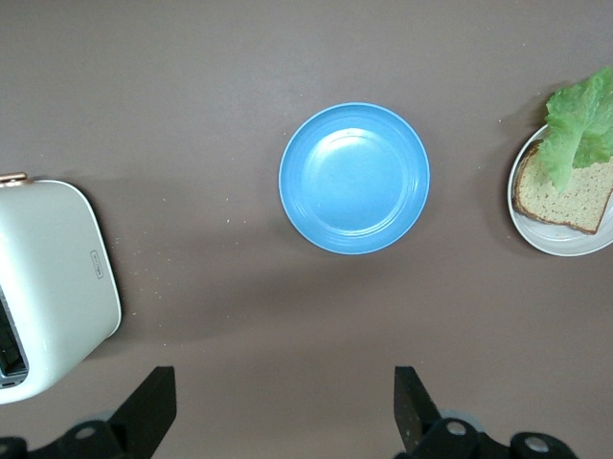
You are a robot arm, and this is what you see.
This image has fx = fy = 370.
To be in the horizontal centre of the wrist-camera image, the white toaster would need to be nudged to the right.
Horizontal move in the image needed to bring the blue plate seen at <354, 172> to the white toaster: left.
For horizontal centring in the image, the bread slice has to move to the left.
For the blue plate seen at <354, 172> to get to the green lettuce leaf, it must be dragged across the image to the right.
